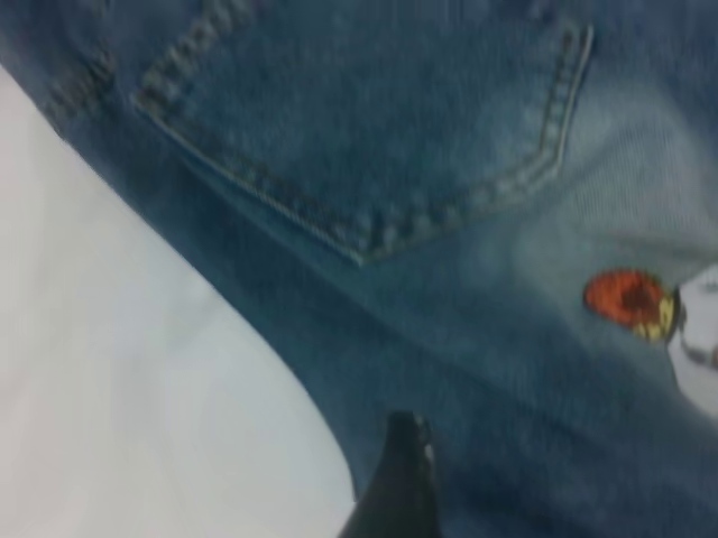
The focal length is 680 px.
### Estimate the camera's range to the spot at 314,173.
22.3 cm

### Tell me the distance between the camera and the spot at 166,281.
26.2 cm

### The spot at 143,337 — depth?
26.2 cm

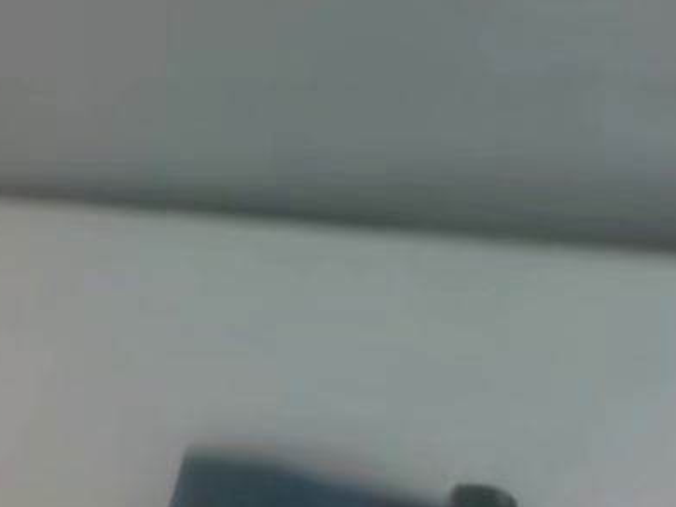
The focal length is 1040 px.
### Estimate the camera's range to the spot at 244,40.
69.3 cm

### Tell me the distance between the camera and the spot at 534,64.
64.1 cm

### The spot at 187,453 — depth?
77.5 cm

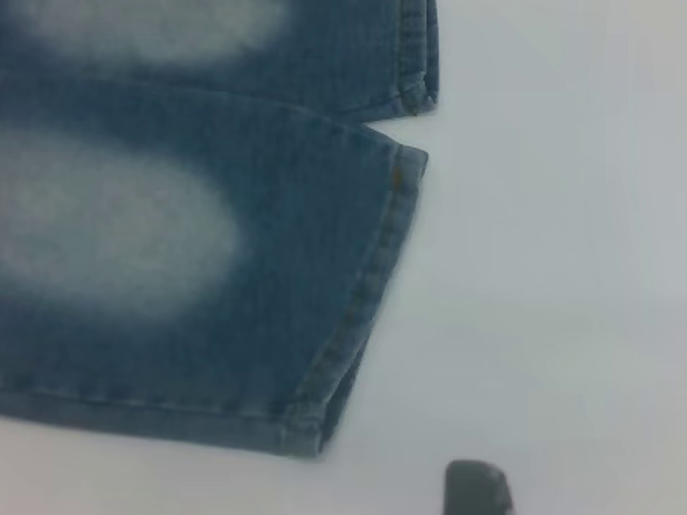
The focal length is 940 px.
### Estimate the camera's range to the leg hem located at 365,295.
48.1 cm

### Tell me the distance between the camera and the spot at 464,134.
54.5 cm

### The spot at 509,129 — depth?
54.6 cm

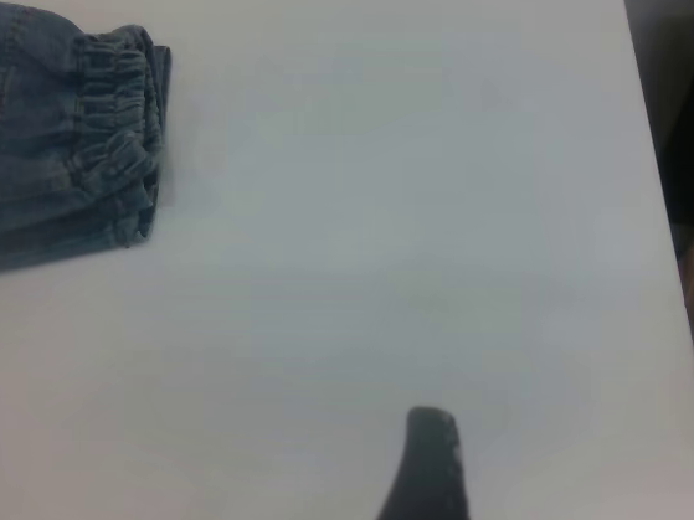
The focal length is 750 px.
### Estimate the camera's range to the spot at 680,41.
94.8 cm

### Tell me the distance between the camera and the spot at 94,47.
52.3 cm

### The spot at 394,155 — depth?
53.5 cm

